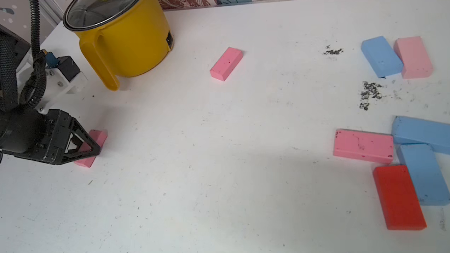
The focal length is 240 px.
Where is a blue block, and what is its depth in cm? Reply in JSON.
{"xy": [415, 154], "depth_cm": 26.1}
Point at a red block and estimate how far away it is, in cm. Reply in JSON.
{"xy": [403, 215], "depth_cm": 23.8}
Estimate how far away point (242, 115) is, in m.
0.37
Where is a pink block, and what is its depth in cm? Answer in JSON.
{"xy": [361, 145], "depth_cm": 28.2}
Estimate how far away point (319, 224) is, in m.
0.27
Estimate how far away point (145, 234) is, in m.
0.31
